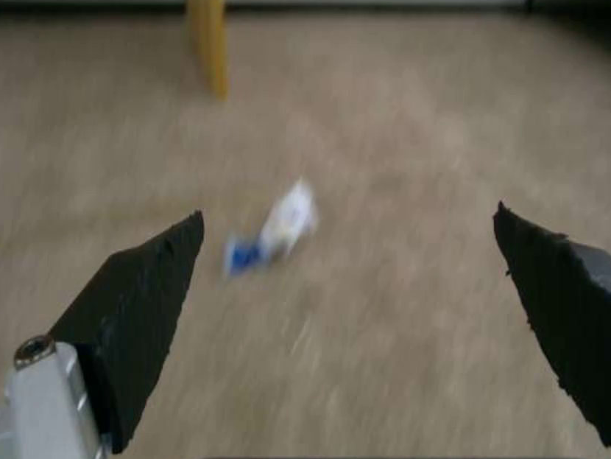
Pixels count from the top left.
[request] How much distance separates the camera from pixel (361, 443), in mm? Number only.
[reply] 441
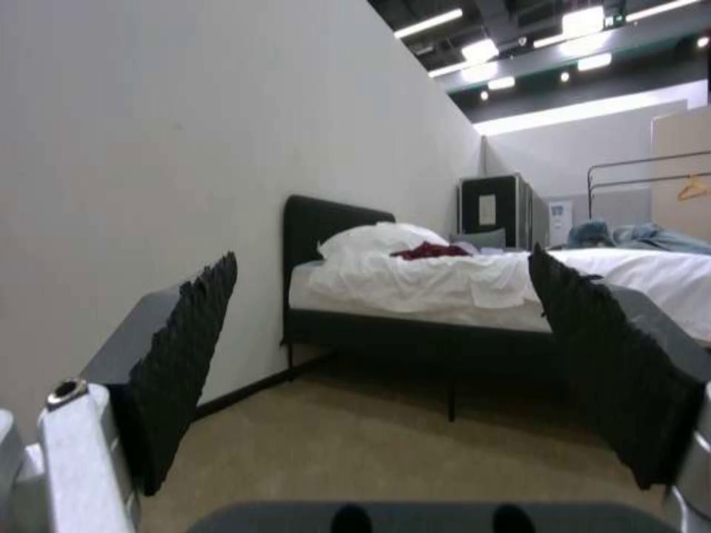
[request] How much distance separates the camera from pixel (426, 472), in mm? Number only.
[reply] 1246
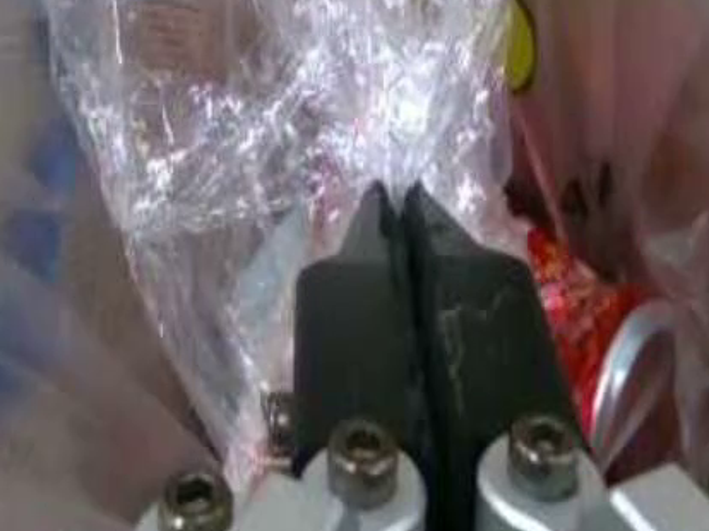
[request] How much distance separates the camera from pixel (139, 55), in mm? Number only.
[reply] 160
